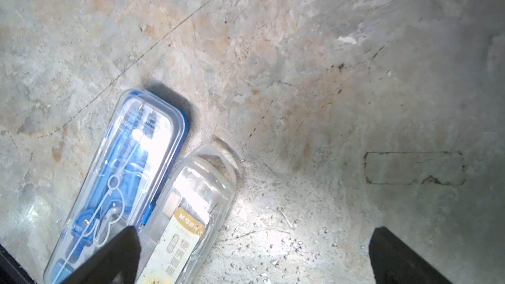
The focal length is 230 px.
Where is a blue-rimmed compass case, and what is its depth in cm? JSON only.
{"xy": [148, 128], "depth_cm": 15.7}
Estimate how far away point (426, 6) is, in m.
0.14
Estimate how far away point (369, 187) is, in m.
0.15
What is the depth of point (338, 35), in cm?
15.2
